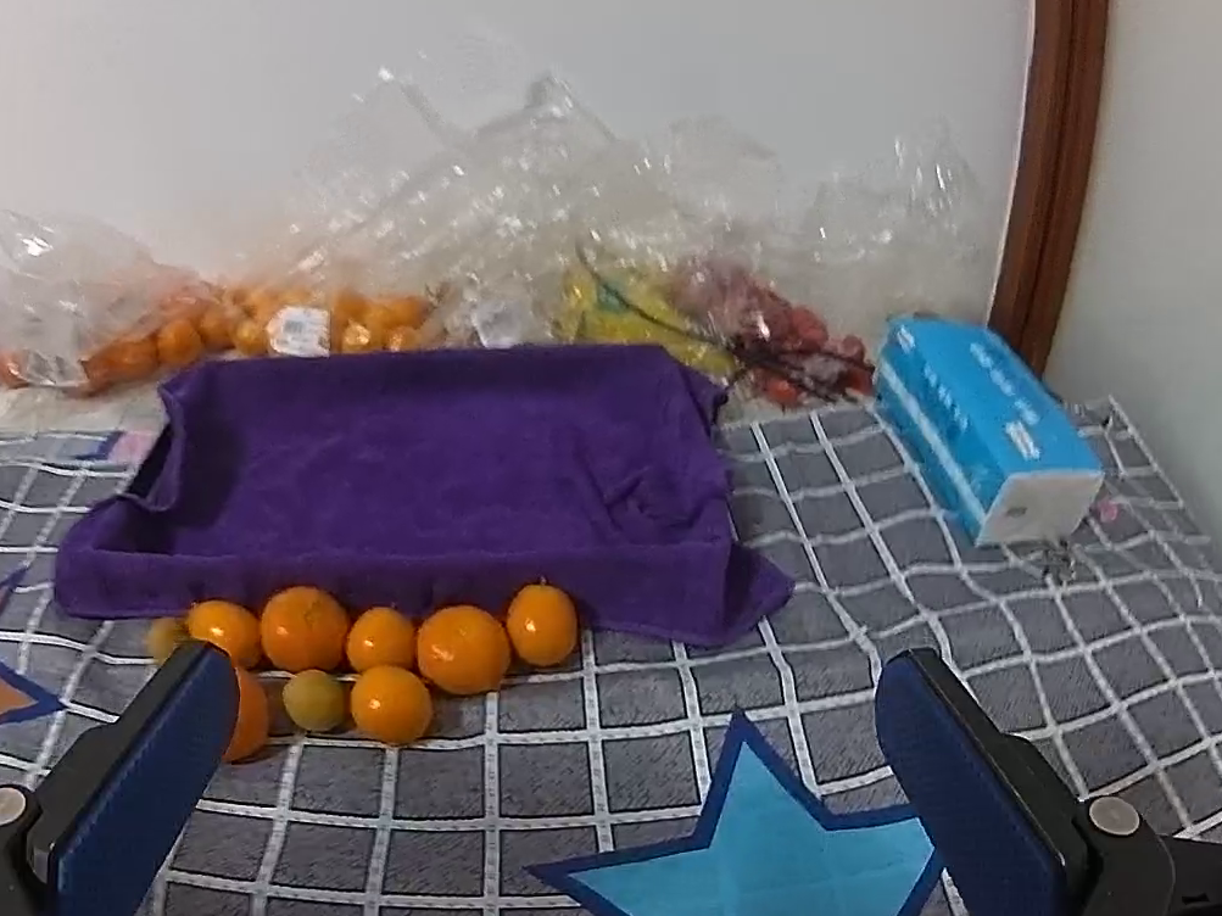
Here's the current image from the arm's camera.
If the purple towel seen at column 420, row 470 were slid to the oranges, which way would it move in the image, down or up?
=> down
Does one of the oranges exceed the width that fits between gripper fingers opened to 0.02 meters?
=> Yes
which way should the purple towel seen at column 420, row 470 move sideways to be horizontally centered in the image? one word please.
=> right
